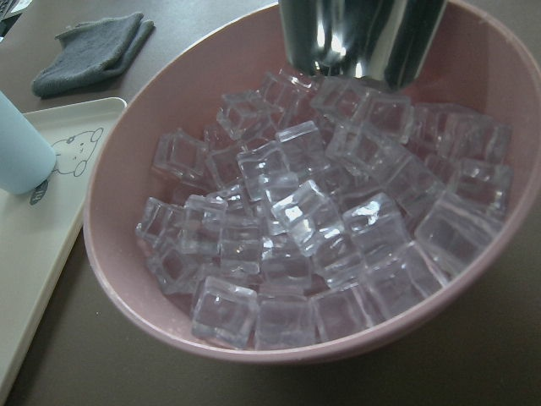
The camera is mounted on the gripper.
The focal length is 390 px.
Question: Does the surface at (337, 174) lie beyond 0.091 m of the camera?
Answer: yes

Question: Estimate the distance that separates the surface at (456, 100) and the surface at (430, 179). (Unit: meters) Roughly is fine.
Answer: 0.05 m or so.

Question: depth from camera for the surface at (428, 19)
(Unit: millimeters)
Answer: Roughly 159 mm.

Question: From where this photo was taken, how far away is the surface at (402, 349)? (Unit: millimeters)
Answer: 195 mm or so.

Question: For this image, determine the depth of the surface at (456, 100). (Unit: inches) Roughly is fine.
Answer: Roughly 8 in from the viewpoint.

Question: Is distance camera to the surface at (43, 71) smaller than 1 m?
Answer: yes

